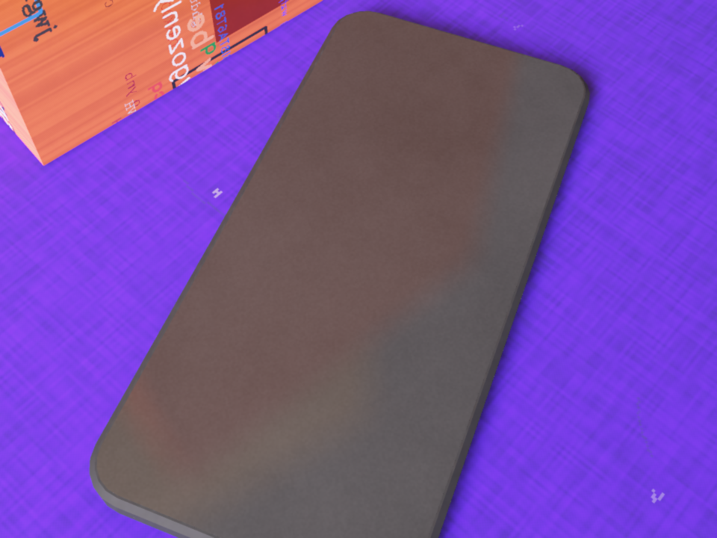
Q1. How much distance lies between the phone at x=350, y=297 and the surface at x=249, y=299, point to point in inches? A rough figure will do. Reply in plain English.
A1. About 1 inch.

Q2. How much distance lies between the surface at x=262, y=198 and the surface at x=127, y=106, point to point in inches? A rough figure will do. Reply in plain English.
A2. About 2 inches.

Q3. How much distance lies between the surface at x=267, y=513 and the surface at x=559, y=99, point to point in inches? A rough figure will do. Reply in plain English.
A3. About 5 inches.

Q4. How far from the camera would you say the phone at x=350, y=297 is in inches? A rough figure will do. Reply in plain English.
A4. The depth is 9 inches.

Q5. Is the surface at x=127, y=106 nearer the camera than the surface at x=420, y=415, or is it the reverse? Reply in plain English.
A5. The surface at x=420, y=415, it seems.

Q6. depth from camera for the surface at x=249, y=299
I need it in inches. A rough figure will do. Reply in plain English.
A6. I'd say 9 inches.

